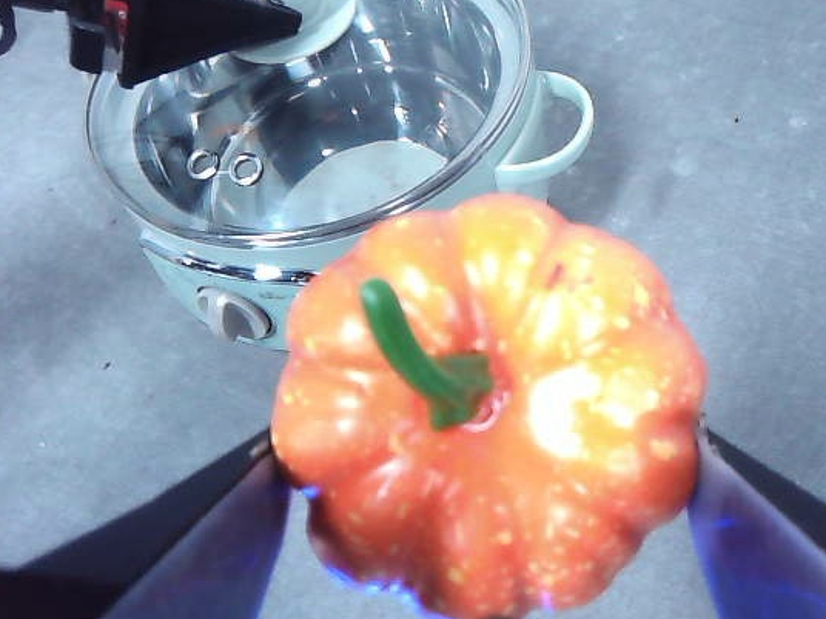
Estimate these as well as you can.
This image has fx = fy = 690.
toward the orange pumpkin, the camera-relative depth direction for the lid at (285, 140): closer
In the image, the lid is, relative to the orange pumpkin, on the left.
Toward the orange pumpkin, the lid must move in the image in this vertical direction: down.
